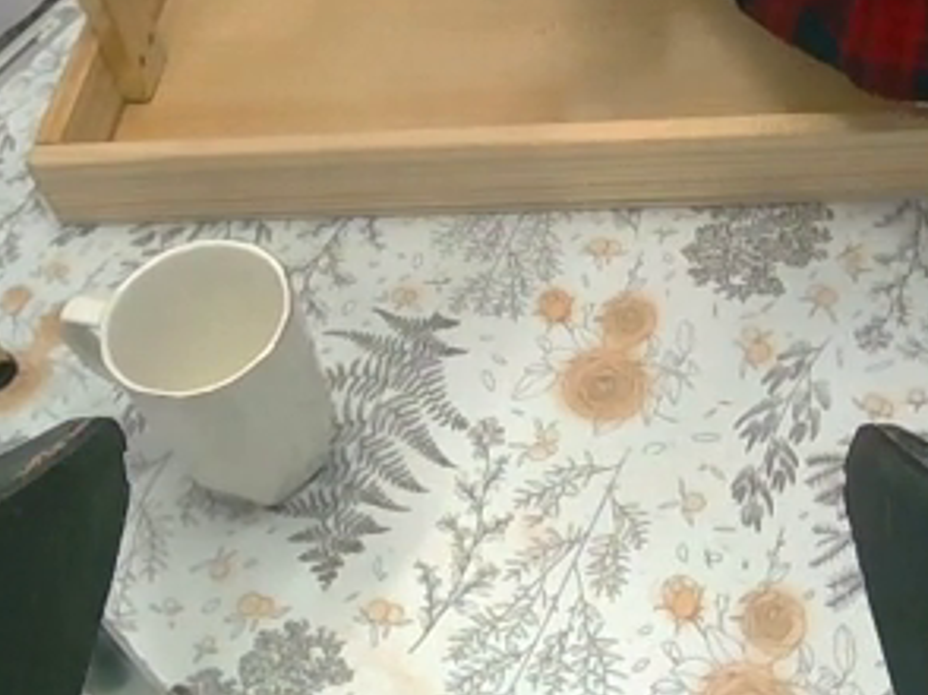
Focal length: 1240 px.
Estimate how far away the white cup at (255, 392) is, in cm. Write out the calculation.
Actual span ≈ 12.1 cm
Edge pixels: (140, 267), (320, 462)
Span in the image = √((320 − 140)² + (462 − 267)²) = 265 px
Distance from the camera = focal length × actual span ÷ span in the image = 1240 × 12.1 ÷ 265 = 56.6 cm
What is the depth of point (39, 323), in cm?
68.0
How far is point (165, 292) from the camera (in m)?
0.539
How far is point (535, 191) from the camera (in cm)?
66.9
